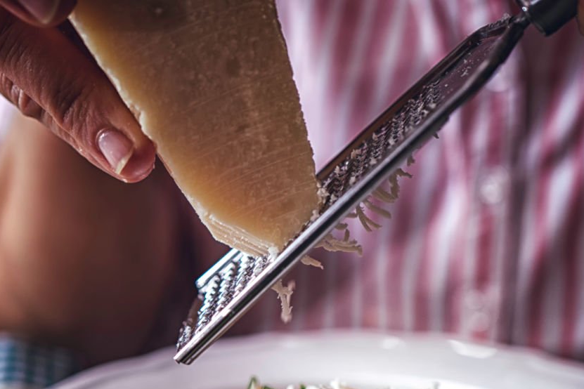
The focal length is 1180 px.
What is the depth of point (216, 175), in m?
0.285
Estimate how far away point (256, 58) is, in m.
0.279
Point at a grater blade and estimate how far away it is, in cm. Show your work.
Location: (350, 179)
Opposite edges: (174, 357), (522, 12)
Size in pixels = sqrt((522 - 174)^2 + (357 - 12)^2) = 490 px
Real size ≈ 12.1 cm
Depth = focal length * real size / size in pixels = 1180 * 12.1 / 490 = 29.1 cm
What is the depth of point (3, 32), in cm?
31.0
